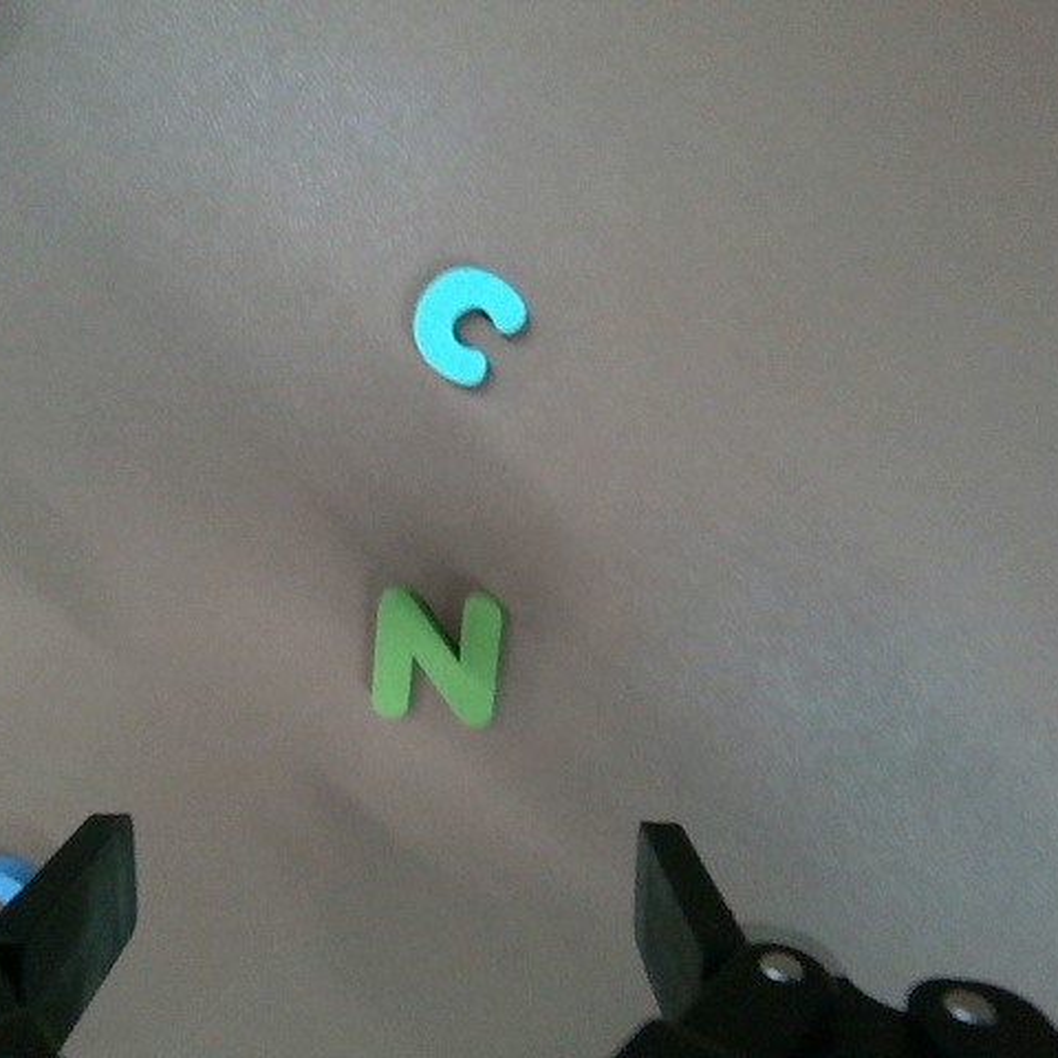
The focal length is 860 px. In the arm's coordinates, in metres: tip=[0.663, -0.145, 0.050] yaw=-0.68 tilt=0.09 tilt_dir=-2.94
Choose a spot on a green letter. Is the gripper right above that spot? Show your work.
Green letter: pixel (461, 671)
Spot straight below the gripper: (412, 751)
Offset right in the picture ≈ 0.014 m
Offset up in the picture ≈ 0.024 m
Picture right, in the arm's axes = (cos(yaw), sin(yaw)) = (cos(-0.68), sin(-0.68)) = (0.778, -0.629)
Picture up, in the arm's axes = (-sin(yaw), cos(yaw)) = (0.629, 0.778)
Move = offset right × picture right + offset up × picture up = 0.014 × (0.778, -0.629) + 0.024 × (0.629, 0.778) = (0.026, 0.010) m
Goal = tip + move = (0.663, -0.145) + (0.026, 0.010) = (0.689, -0.135) m
Length of the move = √(0.026² + 0.010²) = 0.028 m
Lined up (within 0.02 m)? 0.028 ≥ 0.02, so no
